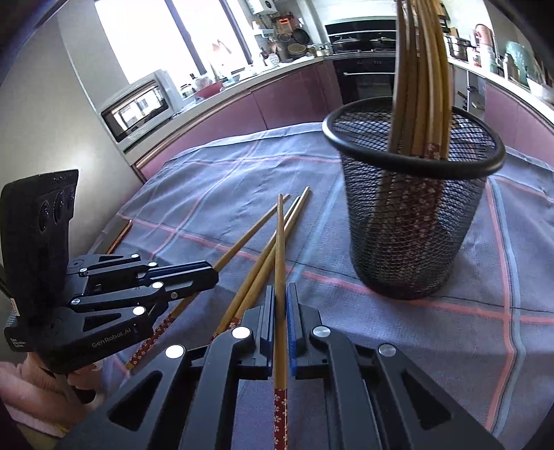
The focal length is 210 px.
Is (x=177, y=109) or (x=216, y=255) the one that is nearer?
(x=216, y=255)

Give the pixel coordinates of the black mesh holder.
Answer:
(415, 225)

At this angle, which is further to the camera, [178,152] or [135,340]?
[178,152]

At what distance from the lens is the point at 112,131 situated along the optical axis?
558 millimetres

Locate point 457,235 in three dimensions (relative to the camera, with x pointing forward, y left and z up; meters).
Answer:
(0.072, -0.083, 0.002)

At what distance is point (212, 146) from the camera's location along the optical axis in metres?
0.387

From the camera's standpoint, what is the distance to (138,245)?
0.836 ft

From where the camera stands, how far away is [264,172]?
25.8 cm

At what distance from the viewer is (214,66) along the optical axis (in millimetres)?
1136

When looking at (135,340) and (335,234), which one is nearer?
(135,340)

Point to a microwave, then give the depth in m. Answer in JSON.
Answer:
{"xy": [138, 107], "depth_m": 0.599}

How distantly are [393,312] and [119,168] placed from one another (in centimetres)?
63.1

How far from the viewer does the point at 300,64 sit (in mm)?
1231

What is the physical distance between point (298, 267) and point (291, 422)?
0.355 feet

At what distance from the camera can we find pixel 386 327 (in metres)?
0.105

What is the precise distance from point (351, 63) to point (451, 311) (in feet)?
7.606

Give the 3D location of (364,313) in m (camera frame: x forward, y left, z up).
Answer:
(0.117, -0.053, -0.045)

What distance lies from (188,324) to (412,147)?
0.195 metres

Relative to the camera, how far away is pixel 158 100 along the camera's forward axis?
645 millimetres
